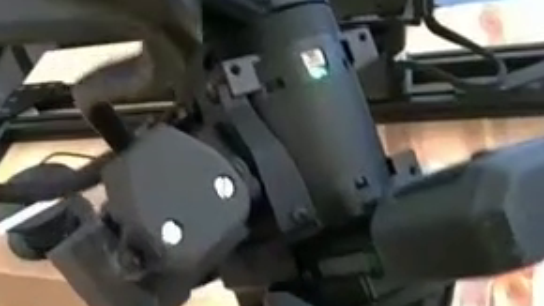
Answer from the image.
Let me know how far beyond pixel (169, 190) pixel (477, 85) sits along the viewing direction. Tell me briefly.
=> Pixel (477, 85) is 0.368 meters farther back.
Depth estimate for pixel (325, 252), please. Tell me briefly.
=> I'd say 0.184 meters.
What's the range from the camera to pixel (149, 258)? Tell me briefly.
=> Around 0.147 meters.
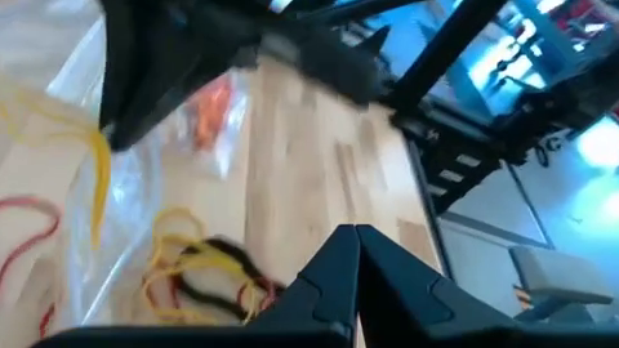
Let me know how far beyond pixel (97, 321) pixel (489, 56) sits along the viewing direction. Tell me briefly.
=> Pixel (489, 56) is 3.622 meters farther back.
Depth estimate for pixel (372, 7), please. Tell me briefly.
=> I'd say 0.510 meters.
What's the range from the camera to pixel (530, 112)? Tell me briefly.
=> Around 0.674 meters.
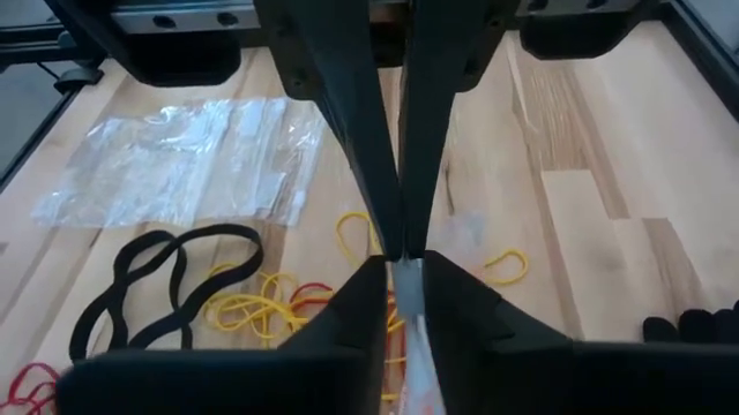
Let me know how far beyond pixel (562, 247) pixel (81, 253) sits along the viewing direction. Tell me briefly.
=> Pixel (81, 253) is 0.045 meters farther back.
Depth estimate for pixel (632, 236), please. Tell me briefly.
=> I'd say 0.286 meters.
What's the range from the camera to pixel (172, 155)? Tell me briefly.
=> Around 0.391 meters.
